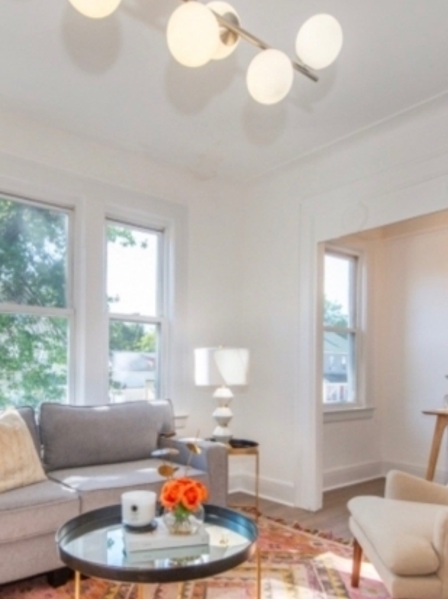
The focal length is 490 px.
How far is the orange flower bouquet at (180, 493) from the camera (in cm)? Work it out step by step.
Edge pixels: (177, 464), (181, 535)
Actual span ≈ 26.1 cm
Span in pixels = √((181 − 177)² + (535 − 464)²) = 71 px
Distance = focal length × actual span ÷ span in pixels = 490 × 26.1 ÷ 71 = 180.1 cm
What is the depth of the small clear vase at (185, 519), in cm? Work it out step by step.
Edge pixels: (161, 518), (204, 514)
Actual span ≈ 16.2 cm
Span in pixels = √((204 − 161)² + (518 − 514)²) = 43 px
Distance = focal length × actual span ÷ span in pixels = 490 × 16.2 ÷ 43 = 184.6 cm
